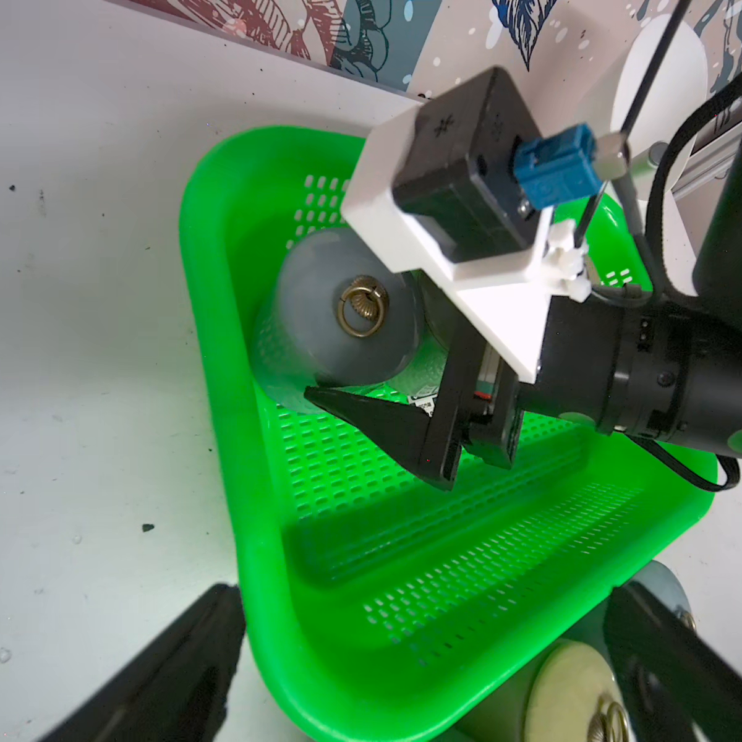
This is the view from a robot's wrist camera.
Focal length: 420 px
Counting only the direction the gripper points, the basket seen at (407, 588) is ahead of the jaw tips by 0.104 metres.
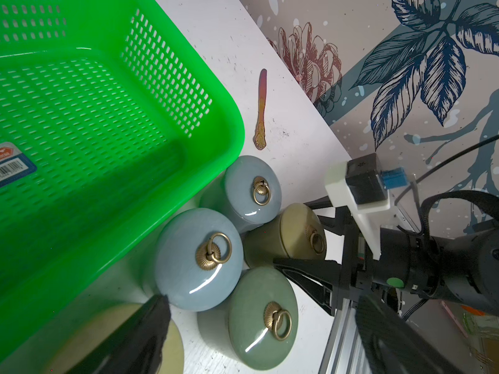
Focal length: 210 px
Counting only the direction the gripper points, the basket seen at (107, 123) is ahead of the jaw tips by 0.196 metres.
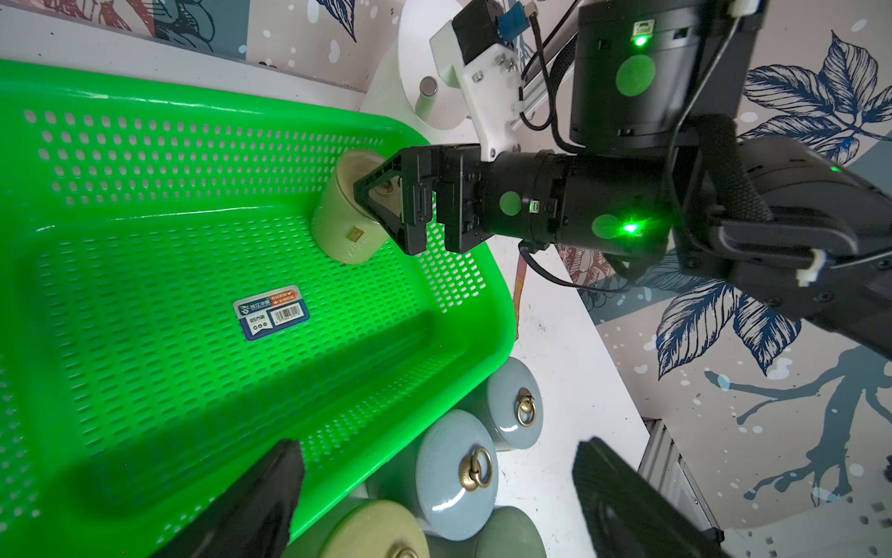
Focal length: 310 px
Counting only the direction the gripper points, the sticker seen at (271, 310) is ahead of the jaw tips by 0.172 metres.
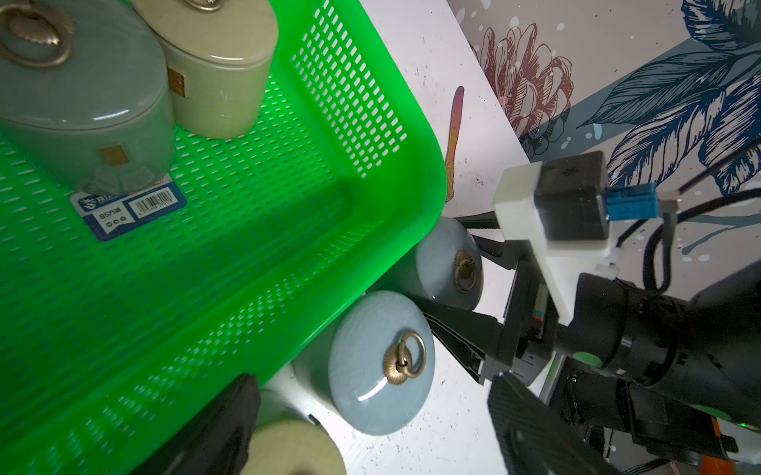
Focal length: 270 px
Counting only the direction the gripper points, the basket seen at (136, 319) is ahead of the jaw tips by 0.070 metres.
